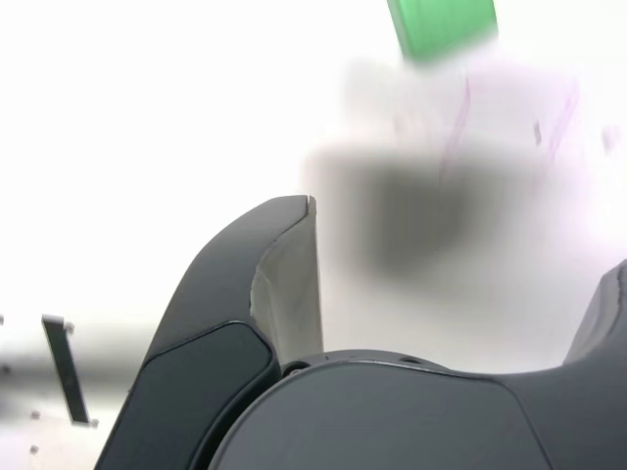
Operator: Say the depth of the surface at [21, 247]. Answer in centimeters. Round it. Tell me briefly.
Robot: 30cm or so.
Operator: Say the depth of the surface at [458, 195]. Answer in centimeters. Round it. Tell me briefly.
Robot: 26cm or so.
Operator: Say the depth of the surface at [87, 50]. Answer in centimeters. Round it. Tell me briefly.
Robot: 23cm or so.
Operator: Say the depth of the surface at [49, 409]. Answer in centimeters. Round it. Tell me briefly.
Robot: 40cm or so.
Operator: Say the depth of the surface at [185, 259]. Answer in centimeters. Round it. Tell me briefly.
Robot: 30cm or so.
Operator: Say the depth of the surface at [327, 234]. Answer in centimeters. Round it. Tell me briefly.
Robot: 28cm or so.
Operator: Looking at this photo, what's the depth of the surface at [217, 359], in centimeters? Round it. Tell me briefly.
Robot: 7cm.
